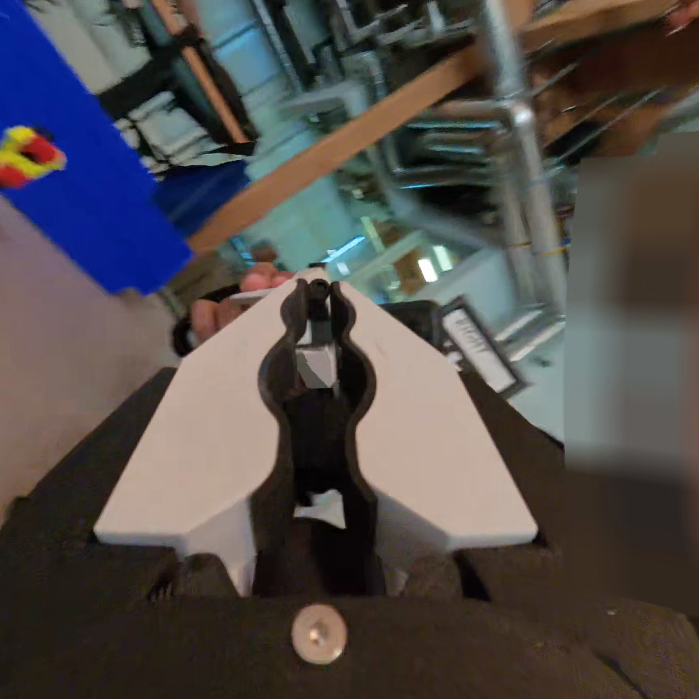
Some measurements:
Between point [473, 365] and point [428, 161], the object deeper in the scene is point [428, 161].
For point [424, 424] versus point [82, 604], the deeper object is point [424, 424].
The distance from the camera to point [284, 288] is 0.12m.
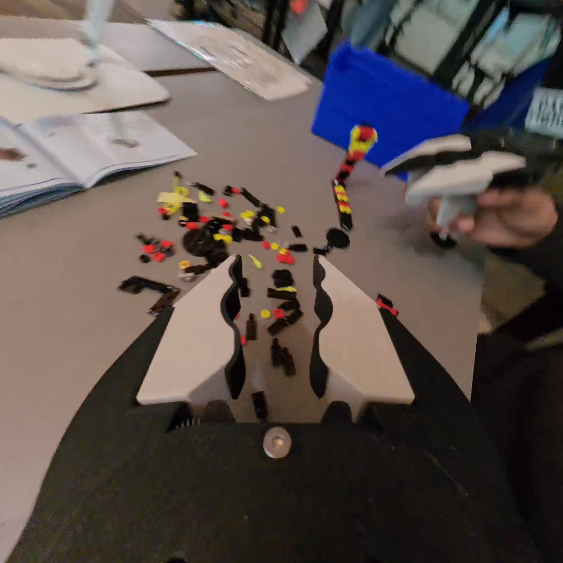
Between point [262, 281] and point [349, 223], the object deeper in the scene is point [349, 223].
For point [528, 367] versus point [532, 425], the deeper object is point [528, 367].
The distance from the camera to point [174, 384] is 0.07m.
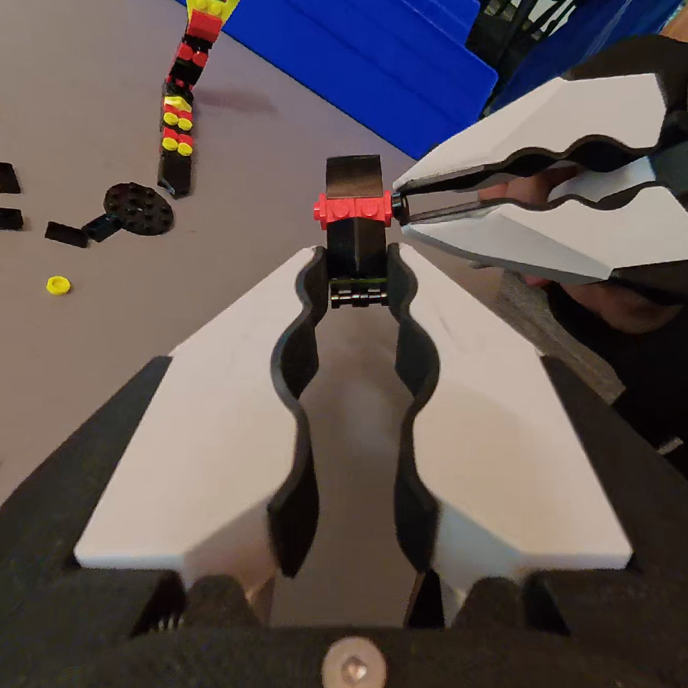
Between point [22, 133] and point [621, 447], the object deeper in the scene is point [22, 133].
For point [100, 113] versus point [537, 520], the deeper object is point [100, 113].
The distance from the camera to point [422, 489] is 0.07m.
